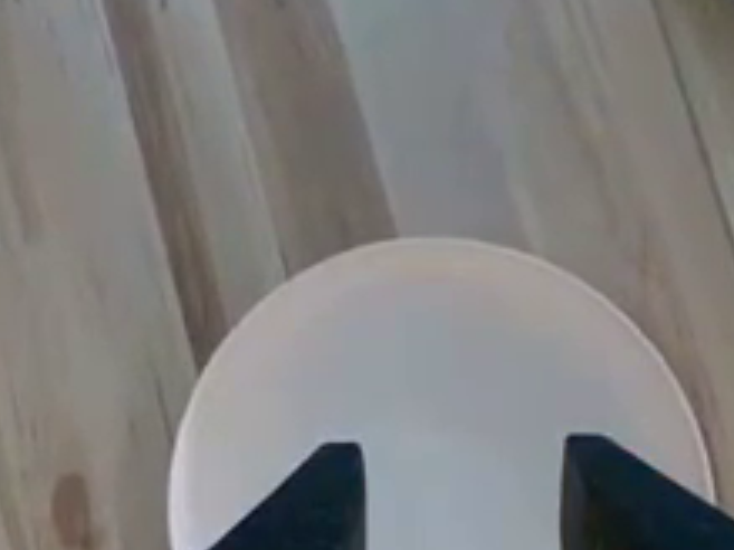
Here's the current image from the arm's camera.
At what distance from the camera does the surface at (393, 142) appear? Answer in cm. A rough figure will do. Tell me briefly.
About 40 cm from the camera.
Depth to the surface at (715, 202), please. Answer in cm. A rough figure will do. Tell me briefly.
About 37 cm.
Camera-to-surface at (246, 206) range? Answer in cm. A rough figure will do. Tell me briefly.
About 41 cm.
